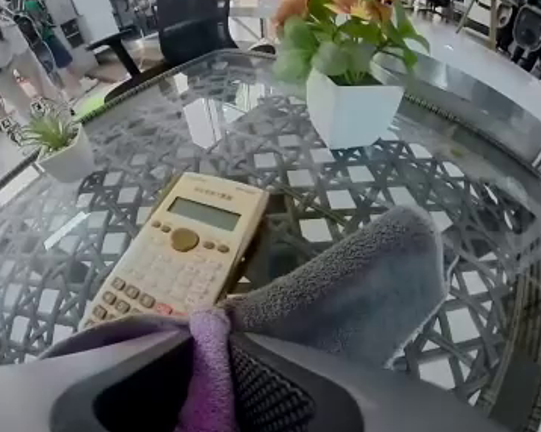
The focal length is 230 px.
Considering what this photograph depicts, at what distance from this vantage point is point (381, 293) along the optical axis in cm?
12.0

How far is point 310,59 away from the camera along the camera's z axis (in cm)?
15.4

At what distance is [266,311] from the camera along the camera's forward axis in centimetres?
10.9

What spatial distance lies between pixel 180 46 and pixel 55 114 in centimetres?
97.5

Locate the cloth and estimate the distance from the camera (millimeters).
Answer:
(348, 284), 116 millimeters

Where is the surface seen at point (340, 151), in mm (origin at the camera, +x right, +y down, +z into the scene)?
(74, -66, 238)

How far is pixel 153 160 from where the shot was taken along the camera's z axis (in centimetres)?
23.1

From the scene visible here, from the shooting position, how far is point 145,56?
6.725ft

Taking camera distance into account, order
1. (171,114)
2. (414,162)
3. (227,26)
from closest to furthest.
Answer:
(414,162)
(171,114)
(227,26)

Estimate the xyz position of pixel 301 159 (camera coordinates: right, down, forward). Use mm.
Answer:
(32, -56, 229)

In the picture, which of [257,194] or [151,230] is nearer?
[151,230]

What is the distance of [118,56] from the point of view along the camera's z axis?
81.8 cm

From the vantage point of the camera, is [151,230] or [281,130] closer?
[151,230]

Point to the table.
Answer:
(467, 200)

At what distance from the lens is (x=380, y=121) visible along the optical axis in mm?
200

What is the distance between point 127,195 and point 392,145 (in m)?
0.294

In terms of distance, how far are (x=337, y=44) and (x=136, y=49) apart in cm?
345.9

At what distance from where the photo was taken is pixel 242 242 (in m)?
0.141

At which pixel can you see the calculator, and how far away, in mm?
[180, 245], 135 mm

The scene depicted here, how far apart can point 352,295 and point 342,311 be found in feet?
0.033
